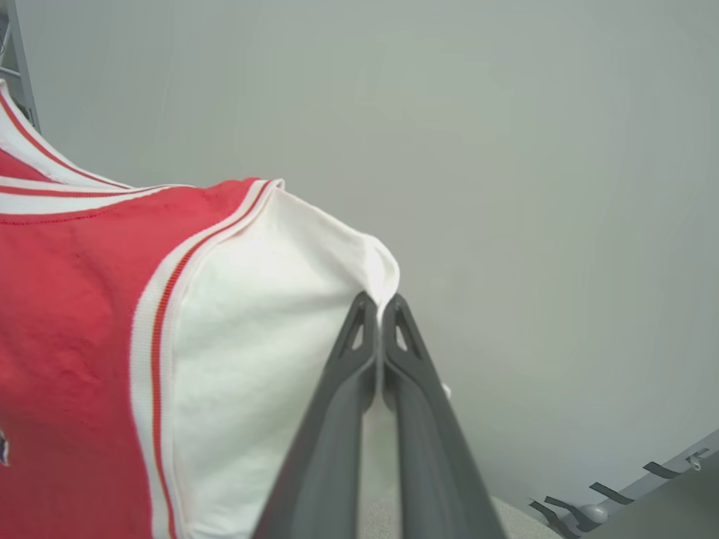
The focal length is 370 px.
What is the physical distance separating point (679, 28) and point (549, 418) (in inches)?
19.78

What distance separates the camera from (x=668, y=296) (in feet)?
1.30

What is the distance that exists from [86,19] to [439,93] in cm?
49.8

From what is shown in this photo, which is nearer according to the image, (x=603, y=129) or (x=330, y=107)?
(x=603, y=129)

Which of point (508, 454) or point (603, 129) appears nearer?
point (603, 129)

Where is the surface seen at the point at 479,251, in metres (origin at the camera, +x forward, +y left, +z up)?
(0.453, -0.150, 0.022)

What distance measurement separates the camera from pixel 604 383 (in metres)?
0.48

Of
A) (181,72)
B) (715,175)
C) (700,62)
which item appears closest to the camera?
(700,62)

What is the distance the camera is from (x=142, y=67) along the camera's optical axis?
19.57 inches

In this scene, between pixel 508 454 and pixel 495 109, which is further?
pixel 508 454

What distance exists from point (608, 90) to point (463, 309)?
0.973ft

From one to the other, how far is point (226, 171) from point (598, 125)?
463 mm

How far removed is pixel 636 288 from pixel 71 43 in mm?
823

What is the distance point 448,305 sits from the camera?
510mm

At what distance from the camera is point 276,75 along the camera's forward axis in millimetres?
434

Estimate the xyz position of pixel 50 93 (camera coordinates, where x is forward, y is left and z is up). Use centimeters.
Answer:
(58.8, 50.6, 28.9)

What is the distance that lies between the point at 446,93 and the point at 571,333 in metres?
0.33

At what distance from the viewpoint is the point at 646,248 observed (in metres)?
0.38

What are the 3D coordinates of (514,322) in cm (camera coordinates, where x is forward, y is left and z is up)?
(48.6, -20.7, -7.1)

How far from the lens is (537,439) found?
581 mm

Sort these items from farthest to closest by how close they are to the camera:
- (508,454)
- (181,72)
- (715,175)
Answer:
1. (508,454)
2. (181,72)
3. (715,175)

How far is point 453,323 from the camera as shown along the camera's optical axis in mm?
524

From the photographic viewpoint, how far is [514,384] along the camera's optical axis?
1.772 ft
